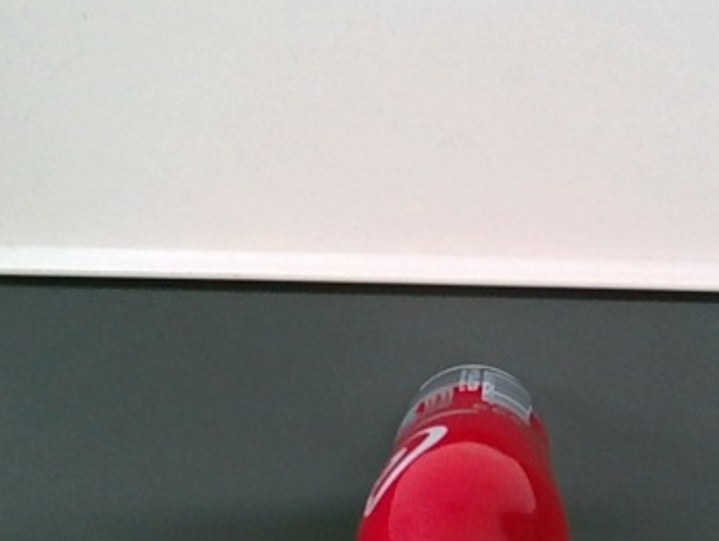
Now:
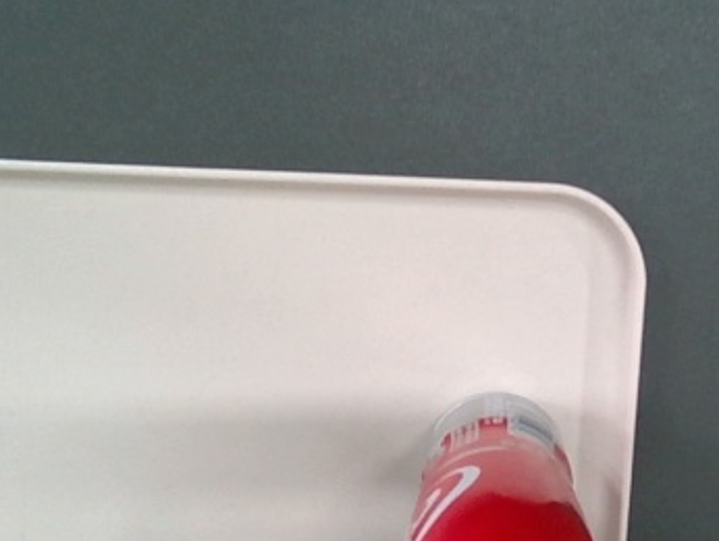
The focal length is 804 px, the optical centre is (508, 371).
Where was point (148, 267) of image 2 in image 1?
out of view
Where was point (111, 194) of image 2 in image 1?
out of view
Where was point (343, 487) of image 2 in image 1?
out of view
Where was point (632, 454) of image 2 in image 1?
out of view
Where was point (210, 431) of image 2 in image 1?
out of view
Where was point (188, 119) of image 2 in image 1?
out of view
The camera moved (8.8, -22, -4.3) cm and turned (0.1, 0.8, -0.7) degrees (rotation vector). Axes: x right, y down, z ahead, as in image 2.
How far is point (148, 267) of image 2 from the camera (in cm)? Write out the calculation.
Same point in image 1: out of view, so can't triangulate
Estimated depth ≈ 28.2 cm
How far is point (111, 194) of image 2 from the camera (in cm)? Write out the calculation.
Same point in image 1: out of view, so can't triangulate
Estimated depth ≈ 27.7 cm
